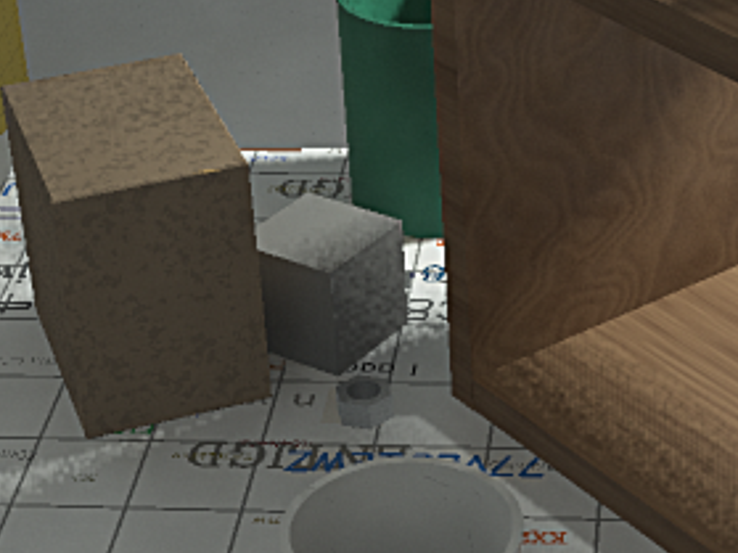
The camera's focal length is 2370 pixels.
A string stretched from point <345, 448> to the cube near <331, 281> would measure 6.4 cm.
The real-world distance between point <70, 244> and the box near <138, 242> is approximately 2.4 cm.
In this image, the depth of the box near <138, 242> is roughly 83.8 cm.
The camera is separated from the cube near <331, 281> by 87.6 cm.
